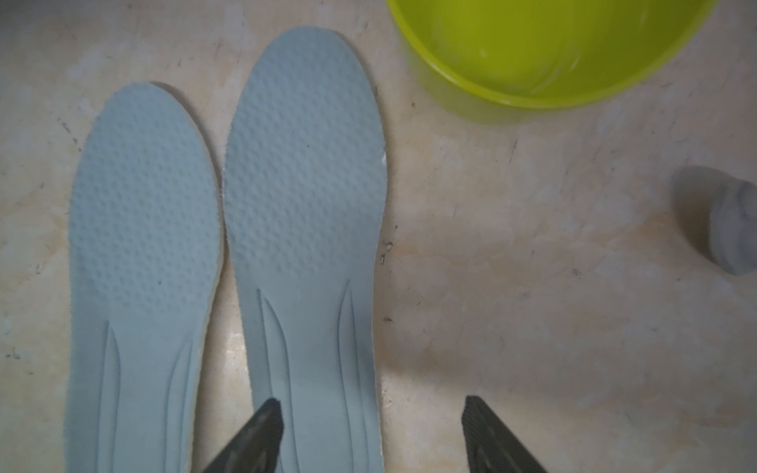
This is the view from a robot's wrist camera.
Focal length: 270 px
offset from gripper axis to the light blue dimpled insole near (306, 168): left: 3.6 cm and up: 6.2 cm
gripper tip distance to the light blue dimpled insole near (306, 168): 10.3 cm
